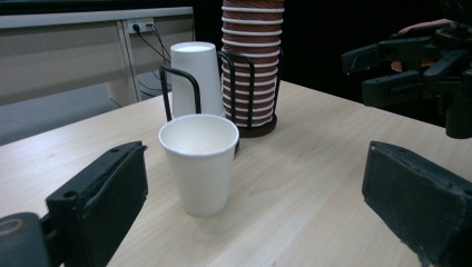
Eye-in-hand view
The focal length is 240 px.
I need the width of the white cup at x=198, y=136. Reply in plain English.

The width across the white cup at x=198, y=136 works out to 5.9 cm.

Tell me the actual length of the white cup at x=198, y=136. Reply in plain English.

The estimated length of the white cup at x=198, y=136 is 10.4 cm.

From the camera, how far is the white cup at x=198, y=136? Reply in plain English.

Relative to the camera, the white cup at x=198, y=136 sits at a depth of 26.6 cm.

